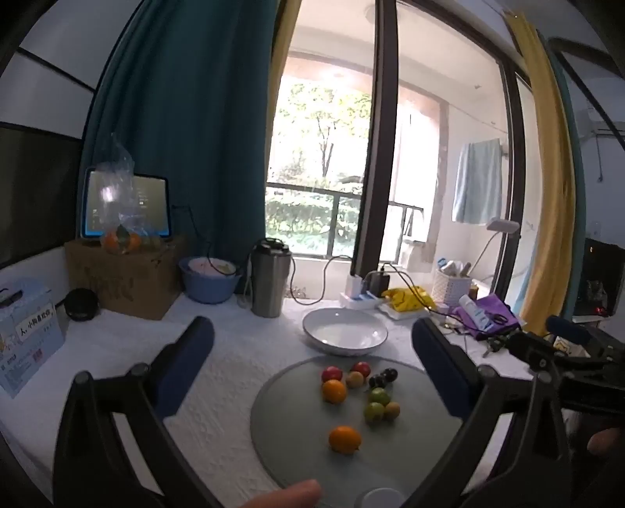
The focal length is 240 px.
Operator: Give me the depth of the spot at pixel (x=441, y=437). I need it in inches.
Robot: 8.0
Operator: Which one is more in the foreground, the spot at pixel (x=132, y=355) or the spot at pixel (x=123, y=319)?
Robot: spot at pixel (x=132, y=355)
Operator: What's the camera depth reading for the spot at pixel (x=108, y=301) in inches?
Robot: 14.0
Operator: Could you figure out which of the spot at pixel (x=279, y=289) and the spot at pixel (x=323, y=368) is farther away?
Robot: spot at pixel (x=279, y=289)
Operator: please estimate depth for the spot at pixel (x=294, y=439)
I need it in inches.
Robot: 8.3
